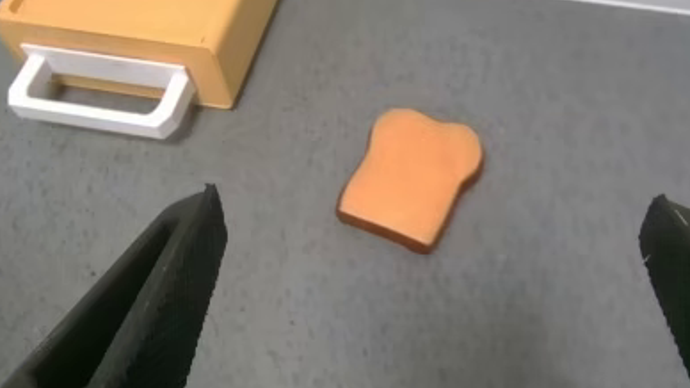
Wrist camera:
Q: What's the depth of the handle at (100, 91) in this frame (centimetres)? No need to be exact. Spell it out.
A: Fifty-six centimetres
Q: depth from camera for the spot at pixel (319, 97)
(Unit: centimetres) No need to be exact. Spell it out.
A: Fifty-four centimetres
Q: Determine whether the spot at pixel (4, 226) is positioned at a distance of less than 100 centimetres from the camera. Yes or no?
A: Yes
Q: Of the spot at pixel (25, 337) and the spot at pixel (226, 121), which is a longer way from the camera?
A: The spot at pixel (226, 121)
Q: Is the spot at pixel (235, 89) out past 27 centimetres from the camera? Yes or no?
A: Yes
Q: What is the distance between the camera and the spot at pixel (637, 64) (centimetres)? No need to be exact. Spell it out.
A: Fifty-three centimetres
